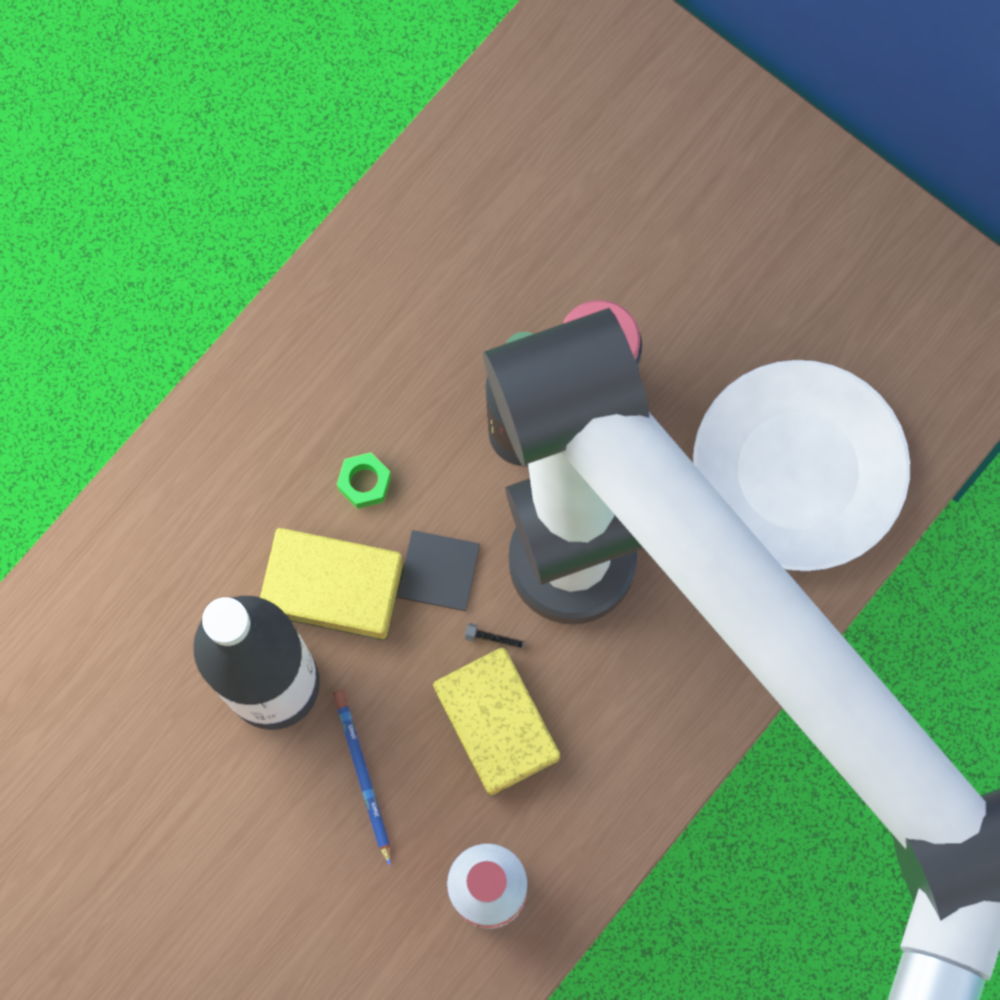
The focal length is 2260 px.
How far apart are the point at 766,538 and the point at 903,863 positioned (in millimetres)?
396

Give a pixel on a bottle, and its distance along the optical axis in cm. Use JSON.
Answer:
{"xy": [487, 886], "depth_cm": 166.7}

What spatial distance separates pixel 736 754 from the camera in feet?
5.936

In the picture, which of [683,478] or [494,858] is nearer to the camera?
[683,478]

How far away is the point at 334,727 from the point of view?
71.55 inches

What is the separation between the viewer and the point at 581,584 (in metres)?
1.781

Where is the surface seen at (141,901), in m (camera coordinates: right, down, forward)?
(-0.284, 0.318, 1.788)

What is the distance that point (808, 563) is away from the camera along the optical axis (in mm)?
1820

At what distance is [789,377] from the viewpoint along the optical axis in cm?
185.9

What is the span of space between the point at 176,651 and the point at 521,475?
316 mm

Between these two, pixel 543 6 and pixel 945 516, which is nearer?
pixel 543 6

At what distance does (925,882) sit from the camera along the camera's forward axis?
1.453 meters

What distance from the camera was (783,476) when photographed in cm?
185.5

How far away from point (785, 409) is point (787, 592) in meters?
0.445

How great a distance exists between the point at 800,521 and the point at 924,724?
74.0 centimetres

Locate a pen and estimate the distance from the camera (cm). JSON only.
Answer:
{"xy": [362, 773], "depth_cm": 180.0}

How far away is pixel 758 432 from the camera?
1864 mm

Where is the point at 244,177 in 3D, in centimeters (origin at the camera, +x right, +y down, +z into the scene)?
(-30.1, -38.0, 266.4)

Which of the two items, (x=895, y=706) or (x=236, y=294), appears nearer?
(x=895, y=706)
